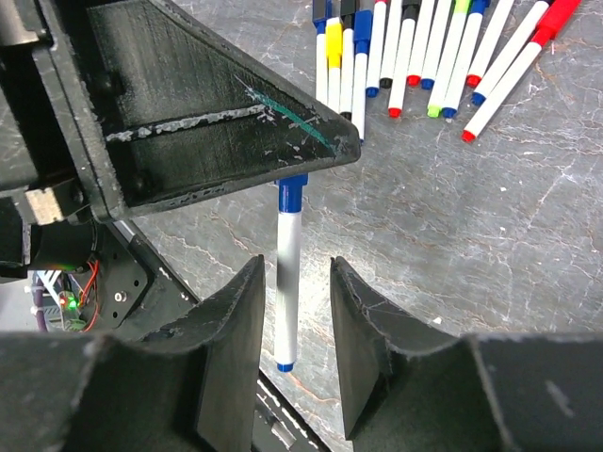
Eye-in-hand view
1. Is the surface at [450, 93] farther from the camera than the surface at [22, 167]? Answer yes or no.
Yes.
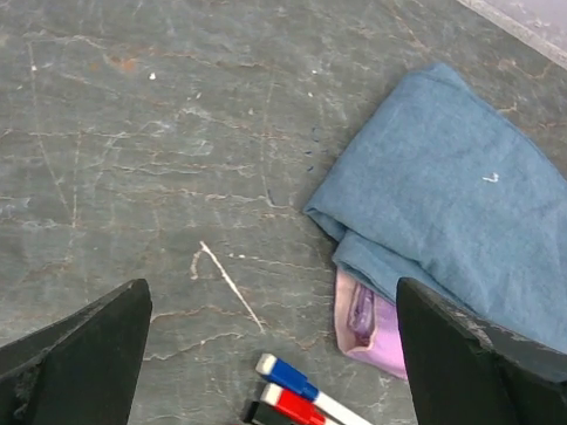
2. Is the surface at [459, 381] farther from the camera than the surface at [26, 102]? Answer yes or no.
No.
